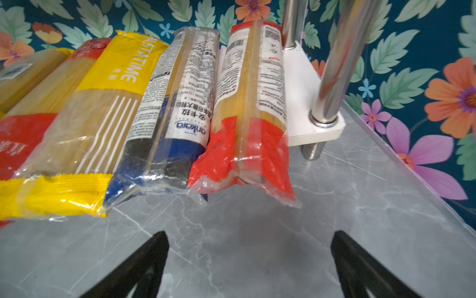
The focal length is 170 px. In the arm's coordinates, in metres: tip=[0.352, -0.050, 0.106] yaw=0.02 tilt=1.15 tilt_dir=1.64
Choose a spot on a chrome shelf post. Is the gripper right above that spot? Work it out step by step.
Chrome shelf post: at (335, 77)
Going straight down, the gripper lands at: (254, 262)
Error right in the picture ≈ 0.076 m
Error up in the picture ≈ 0.107 m
Picture right, in the arm's axes = (cos(yaw), sin(yaw)) = (cos(0.02), sin(0.02)) = (1.000, 0.020)
Picture up, in the arm's axes = (-sin(yaw), cos(yaw)) = (-0.020, 1.000)
Move = error right · picture right + error up · picture up = 0.076 · (1.000, 0.020) + 0.107 · (-0.020, 1.000) = (0.074, 0.109) m
Goal = tip + move = (0.352, -0.050) + (0.074, 0.109) = (0.426, 0.059) m
Length of the move = √(0.074² + 0.109²) = 0.132 m
Lined up (within 0.02 m)? 0.132 ≥ 0.02, so no
